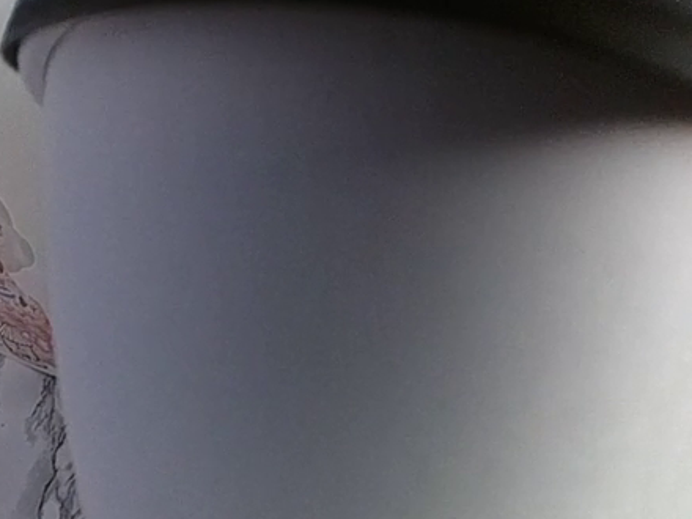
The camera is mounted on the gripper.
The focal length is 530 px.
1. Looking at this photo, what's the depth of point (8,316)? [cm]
27.9 cm.
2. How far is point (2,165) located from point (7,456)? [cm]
It's about 21.1 cm.
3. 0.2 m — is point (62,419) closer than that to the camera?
No
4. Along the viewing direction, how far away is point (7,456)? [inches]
It's 11.3 in away.
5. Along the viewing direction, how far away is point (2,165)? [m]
I'd say 0.189 m.
